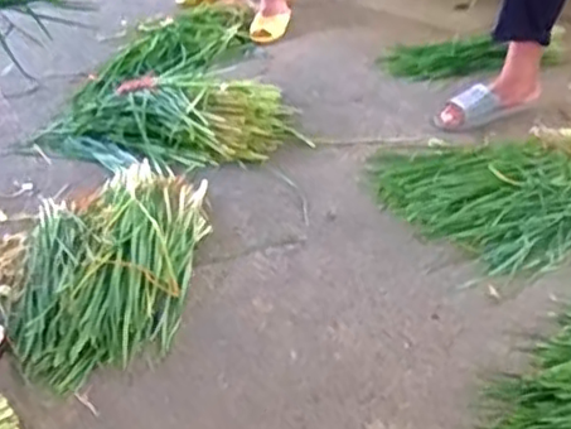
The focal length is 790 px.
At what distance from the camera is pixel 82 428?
112.0cm

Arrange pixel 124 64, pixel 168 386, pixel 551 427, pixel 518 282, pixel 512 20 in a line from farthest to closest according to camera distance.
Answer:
pixel 124 64, pixel 512 20, pixel 518 282, pixel 168 386, pixel 551 427

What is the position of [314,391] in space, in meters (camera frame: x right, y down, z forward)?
(0.041, 0.254, 1.131)

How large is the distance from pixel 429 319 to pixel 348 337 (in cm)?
13.3

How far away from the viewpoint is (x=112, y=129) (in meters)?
1.81

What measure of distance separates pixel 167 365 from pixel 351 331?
0.950 ft

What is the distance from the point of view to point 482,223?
142.7 cm

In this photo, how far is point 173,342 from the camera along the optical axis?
125.3 centimetres

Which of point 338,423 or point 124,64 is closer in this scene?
point 338,423

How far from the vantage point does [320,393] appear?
1127 millimetres

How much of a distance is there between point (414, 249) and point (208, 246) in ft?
1.23

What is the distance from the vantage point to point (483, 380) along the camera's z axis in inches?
44.73

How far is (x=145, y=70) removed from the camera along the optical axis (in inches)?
87.79

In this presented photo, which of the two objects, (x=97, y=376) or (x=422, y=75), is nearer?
(x=97, y=376)

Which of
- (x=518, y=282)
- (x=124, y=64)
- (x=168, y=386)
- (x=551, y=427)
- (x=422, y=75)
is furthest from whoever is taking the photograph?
(x=124, y=64)

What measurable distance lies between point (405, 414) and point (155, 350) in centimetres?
40.3

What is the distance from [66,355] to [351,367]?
0.44 metres

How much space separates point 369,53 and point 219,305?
1.21 m

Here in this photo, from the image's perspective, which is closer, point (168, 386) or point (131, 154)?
point (168, 386)

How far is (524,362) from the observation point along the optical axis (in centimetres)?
115.7

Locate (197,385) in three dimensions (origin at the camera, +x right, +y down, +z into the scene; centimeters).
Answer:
(-13.1, 25.4, 117.1)

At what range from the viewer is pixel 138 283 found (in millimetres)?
1309

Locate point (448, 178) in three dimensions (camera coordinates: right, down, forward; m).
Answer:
(0.319, -0.070, 1.550)
